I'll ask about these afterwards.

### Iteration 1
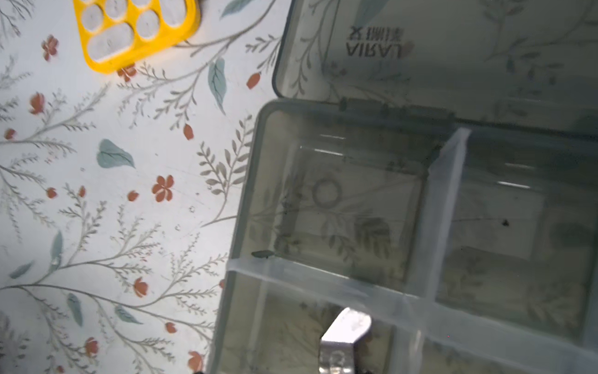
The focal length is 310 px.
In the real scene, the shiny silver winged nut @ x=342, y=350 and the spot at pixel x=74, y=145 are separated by eight inches, point to point.
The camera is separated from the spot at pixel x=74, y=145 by eight inches.
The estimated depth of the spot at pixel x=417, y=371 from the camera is four inches.

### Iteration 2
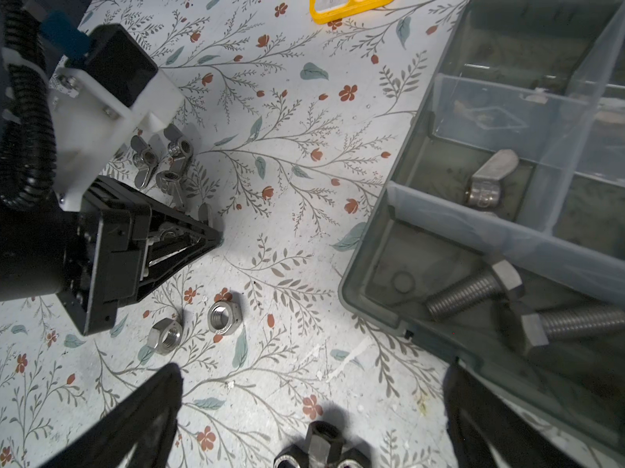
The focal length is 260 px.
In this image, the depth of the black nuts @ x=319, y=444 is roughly six inches.

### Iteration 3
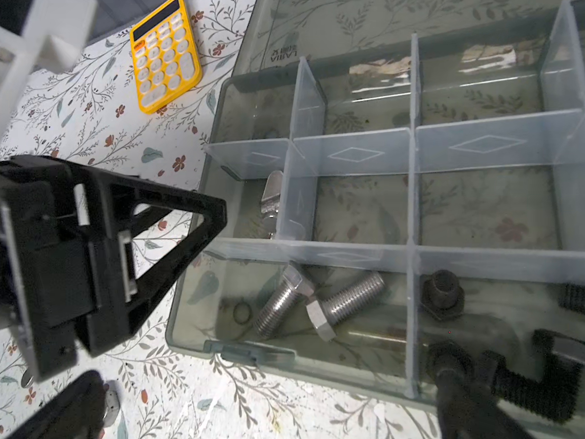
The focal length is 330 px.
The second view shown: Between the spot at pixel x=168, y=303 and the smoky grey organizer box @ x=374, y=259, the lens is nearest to the smoky grey organizer box @ x=374, y=259.
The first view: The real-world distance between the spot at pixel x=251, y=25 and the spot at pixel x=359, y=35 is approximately three inches.

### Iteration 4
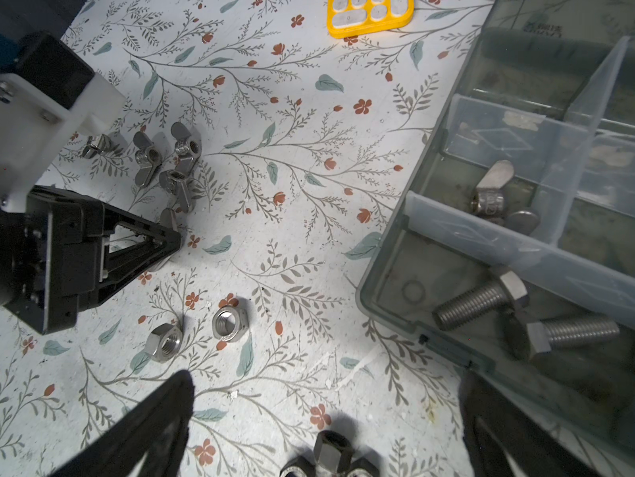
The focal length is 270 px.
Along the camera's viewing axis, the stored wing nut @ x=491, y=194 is seven inches out.
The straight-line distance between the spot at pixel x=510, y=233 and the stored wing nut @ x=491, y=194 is two inches.
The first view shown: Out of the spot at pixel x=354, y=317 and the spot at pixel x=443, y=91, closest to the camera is the spot at pixel x=354, y=317.
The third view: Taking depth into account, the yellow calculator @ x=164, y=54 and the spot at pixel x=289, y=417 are fourteen inches apart.
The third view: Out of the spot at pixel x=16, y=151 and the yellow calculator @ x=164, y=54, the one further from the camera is the spot at pixel x=16, y=151.
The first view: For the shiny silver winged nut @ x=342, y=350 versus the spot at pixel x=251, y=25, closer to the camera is the shiny silver winged nut @ x=342, y=350.
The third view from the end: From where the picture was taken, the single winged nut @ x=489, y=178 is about six inches away.
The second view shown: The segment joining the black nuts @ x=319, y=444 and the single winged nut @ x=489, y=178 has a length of seven inches.
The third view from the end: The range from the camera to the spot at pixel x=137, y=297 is seven inches.
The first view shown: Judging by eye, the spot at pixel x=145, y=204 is eight inches from the camera.
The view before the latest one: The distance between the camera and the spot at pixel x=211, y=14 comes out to fifteen inches.
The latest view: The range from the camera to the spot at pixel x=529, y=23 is nine inches.
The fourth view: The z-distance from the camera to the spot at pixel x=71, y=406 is nine inches.
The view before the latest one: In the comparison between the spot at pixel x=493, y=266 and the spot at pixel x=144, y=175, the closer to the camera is the spot at pixel x=493, y=266.
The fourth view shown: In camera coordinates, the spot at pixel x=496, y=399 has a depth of three inches.
